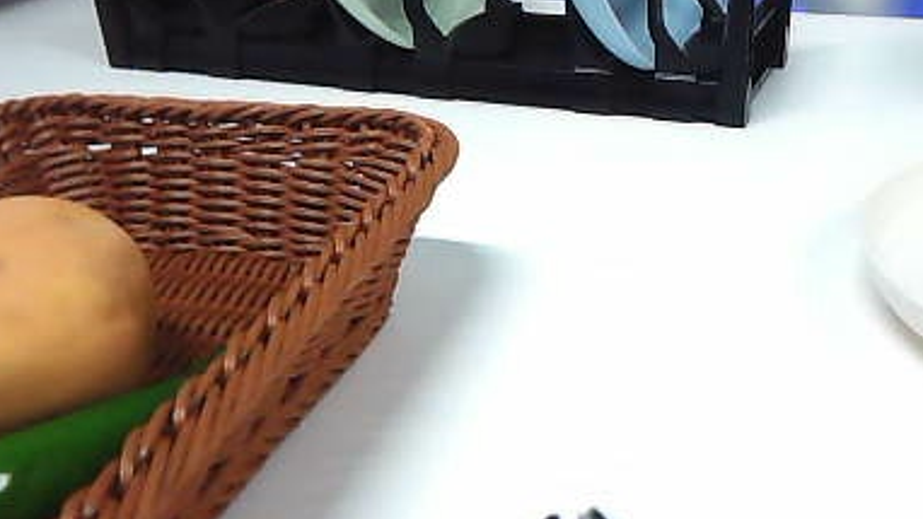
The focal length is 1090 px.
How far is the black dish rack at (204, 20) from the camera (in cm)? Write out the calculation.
True size ≈ 41.5 cm
Opposite edges: (94, 1), (789, 27)
Apparent size = √((789 − 94)² + (27 − 1)²) = 695 px
Distance from the camera = focal length × true size ÷ apparent size = 1090 × 41.5 ÷ 695 = 65.1 cm
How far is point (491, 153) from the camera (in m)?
0.54
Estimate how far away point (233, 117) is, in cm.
40.8
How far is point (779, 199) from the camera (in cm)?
48.7
